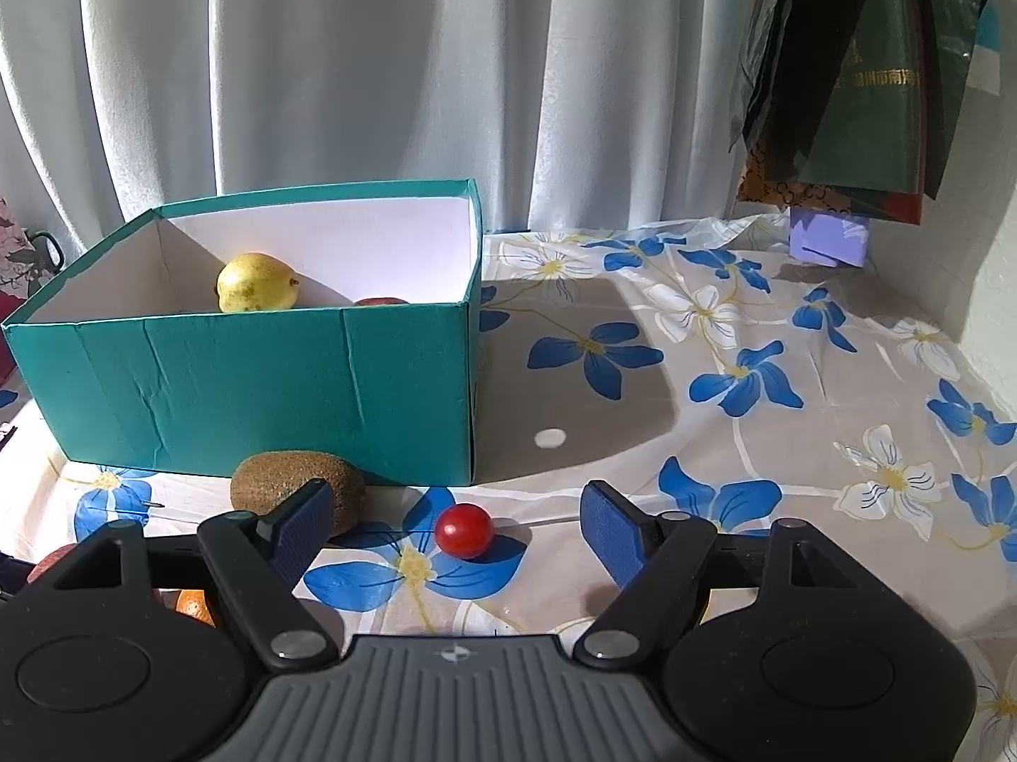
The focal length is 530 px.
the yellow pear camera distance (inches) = 15.3
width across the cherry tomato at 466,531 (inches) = 1.1
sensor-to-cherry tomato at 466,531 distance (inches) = 9.2
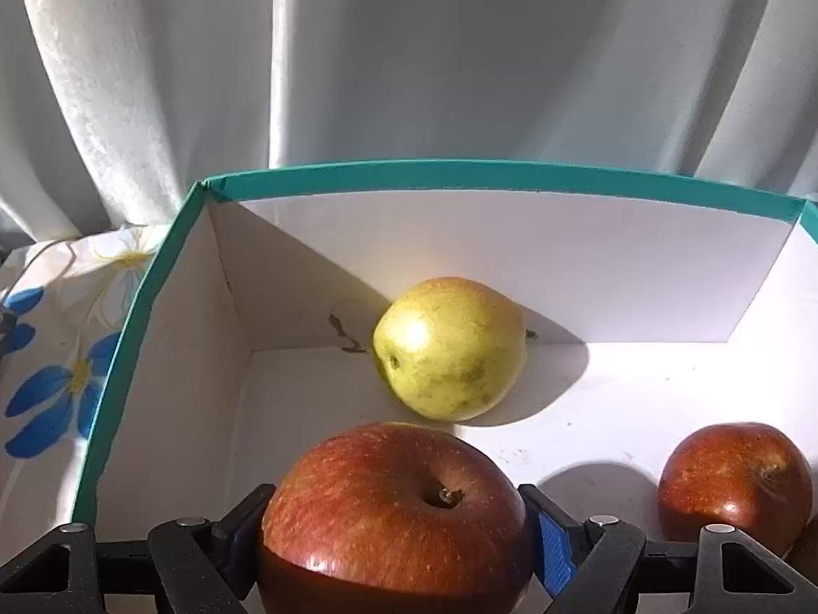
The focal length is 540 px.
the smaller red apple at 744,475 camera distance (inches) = 6.6
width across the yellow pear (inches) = 2.4
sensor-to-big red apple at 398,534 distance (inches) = 3.7
